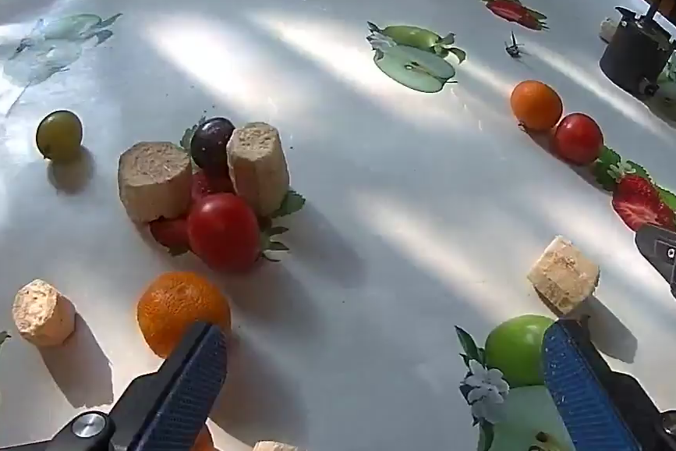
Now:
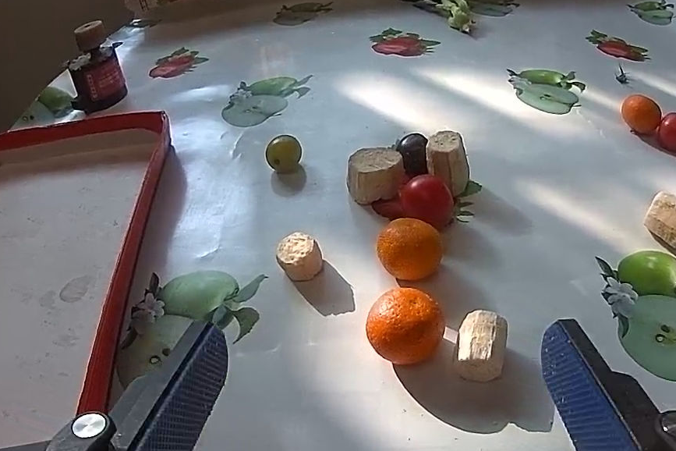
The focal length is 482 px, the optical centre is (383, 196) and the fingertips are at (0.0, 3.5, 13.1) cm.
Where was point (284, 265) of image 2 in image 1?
[20, 332]
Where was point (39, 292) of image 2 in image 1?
out of view
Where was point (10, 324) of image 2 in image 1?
out of view
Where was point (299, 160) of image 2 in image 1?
[78, 143]
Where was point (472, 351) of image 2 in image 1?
out of view
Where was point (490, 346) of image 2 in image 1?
out of view
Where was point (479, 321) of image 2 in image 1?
out of view
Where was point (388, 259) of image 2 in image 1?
[152, 335]
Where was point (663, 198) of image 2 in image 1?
[560, 249]
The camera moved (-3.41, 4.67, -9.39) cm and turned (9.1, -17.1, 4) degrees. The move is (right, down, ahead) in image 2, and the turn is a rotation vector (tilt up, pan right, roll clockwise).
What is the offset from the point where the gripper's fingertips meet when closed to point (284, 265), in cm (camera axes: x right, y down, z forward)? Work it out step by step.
In image 1: (20, 332)
Lens distortion: too large to triangulate
Depth ≈ 25.8 cm
Right of the camera = (x - centre x) × depth / focal length = (284 - 383) × 25.8 / 482 = -5.3 cm
Down from the camera = (y - centre y) × depth / focal length = (265 - 196) × 25.8 / 482 = 3.7 cm
Offset = (right, down, depth) - fingertips = (-5.3, 3.7, 25.8) - (0.0, 3.5, 13.1) = (-5.3, 0.2, 12.7) cm
If I closed now, would that point be between the fingertips? no
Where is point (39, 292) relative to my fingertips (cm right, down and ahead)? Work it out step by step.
In image 1: out of view, so can't triangulate
Depth ≈ 25.1 cm
Right of the camera ≈ -22.4 cm
Down from the camera ≈ 6.3 cm
Offset = (right, down, depth) - fingertips = (-22.4, 6.3, 25.1) - (0.0, 3.5, 13.1) = (-22.4, 2.8, 12.0) cm
If I closed now, would that point be between the fingertips? no
